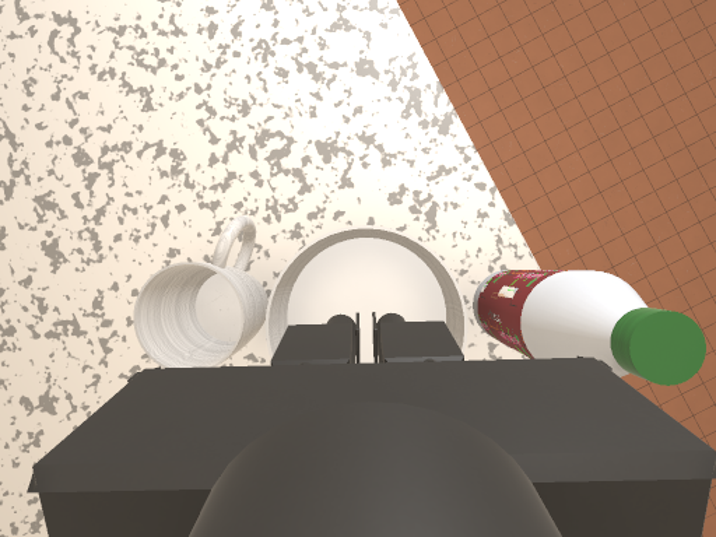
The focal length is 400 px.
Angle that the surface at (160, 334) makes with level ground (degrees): 89
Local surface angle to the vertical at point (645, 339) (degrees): 90
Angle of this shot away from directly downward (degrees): 2
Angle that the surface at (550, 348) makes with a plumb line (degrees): 26
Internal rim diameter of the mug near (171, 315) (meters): 0.070
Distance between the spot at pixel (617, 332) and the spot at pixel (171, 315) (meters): 0.289
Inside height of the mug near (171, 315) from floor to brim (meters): 0.081
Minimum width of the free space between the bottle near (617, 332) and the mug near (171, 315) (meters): 0.170
